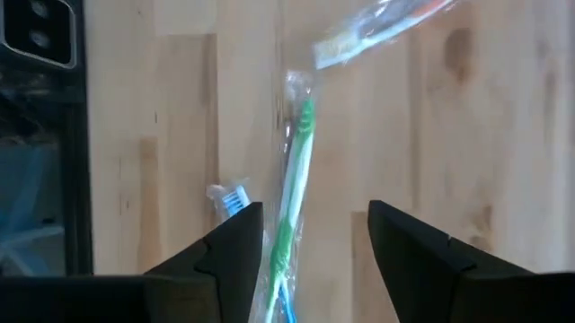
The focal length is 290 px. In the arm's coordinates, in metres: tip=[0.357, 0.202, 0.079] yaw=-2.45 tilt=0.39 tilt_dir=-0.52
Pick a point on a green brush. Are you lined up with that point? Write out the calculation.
Green brush: at (295, 194)
Spot straight below the gripper: (328, 189)
Offset right in the picture: about -0.021 m
Offset up in the picture: about -0.003 m
Picture right, in the arm's axes = (cos(yaw), sin(yaw)) = (cos(-2.45), sin(-2.45)) = (-0.770, -0.638)
Picture up, in the arm's axes = (-sin(yaw), cos(yaw)) = (0.638, -0.770)
Move = offset right * picture right + offset up * picture up = -0.021 * (-0.770, -0.638) + (-0.003) * (0.638, -0.770) = (0.014, 0.016) m
New position = tip + move = (0.357, 0.202) + (0.014, 0.016) = (0.371, 0.218) m
Distance to move = sqrt(0.014^2 + 0.016^2) = 0.021 m
Lined up (within 0.02 m)? 0.021 >= 0.02, so no
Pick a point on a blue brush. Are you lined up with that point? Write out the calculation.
Blue brush: at (232, 195)
Spot straight below the gripper: (328, 189)
Offset right in the picture: about -0.063 m
Offset up in the picture: about -0.004 m
Picture right, in the arm's axes = (cos(yaw), sin(yaw)) = (cos(-2.45), sin(-2.45)) = (-0.770, -0.638)
Picture up, in the arm's axes = (-sin(yaw), cos(yaw)) = (0.638, -0.770)
Move = offset right * picture right + offset up * picture up = -0.063 * (-0.770, -0.638) + (-0.004) * (0.638, -0.770) = (0.046, 0.043) m
New position = tip + move = (0.357, 0.202) + (0.046, 0.043) = (0.403, 0.245) m
Distance to move = sqrt(0.046^2 + 0.043^2) = 0.063 m
Lined up (within 0.02 m)? 0.063 >= 0.02, so no
